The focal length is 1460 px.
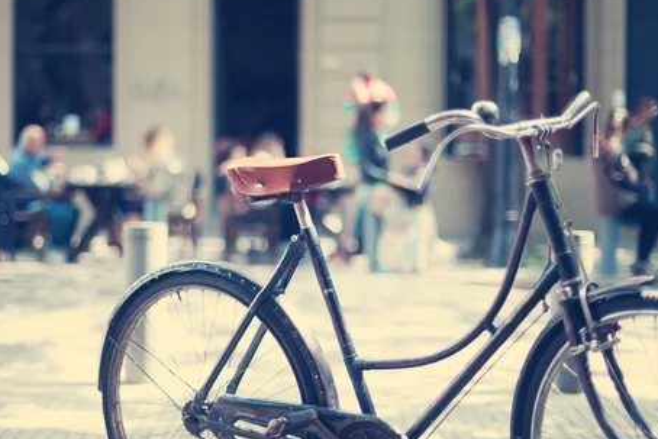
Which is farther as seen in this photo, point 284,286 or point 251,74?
point 251,74

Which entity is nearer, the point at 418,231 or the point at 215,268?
the point at 215,268

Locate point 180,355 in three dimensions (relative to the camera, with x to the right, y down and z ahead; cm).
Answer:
(-53, 49, 518)

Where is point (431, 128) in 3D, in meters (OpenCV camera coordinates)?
(0.28, -0.25, 4.06)

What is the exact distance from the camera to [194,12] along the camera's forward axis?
18.0 metres

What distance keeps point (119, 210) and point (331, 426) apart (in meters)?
11.0

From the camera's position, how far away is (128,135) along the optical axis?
710 inches

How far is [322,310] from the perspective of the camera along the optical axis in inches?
405

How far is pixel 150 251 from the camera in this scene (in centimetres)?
747

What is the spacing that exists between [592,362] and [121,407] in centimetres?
156

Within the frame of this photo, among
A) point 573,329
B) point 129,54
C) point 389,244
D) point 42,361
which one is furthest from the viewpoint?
point 129,54

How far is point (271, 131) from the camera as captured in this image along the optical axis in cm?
1869

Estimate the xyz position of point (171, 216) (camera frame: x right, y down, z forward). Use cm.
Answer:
(-161, -3, 1489)

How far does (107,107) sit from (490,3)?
5956mm

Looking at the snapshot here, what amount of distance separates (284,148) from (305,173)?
14563mm

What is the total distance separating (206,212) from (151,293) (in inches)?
527

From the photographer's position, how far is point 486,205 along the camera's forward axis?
15306 mm

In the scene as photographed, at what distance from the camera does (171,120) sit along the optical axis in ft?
58.9

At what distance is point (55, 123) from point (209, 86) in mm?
2039

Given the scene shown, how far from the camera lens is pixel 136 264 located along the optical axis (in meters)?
7.50

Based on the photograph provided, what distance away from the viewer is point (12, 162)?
1458 cm

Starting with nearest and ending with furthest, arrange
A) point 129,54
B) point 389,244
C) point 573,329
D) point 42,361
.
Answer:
point 573,329, point 42,361, point 389,244, point 129,54

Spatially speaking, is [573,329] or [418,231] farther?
[418,231]
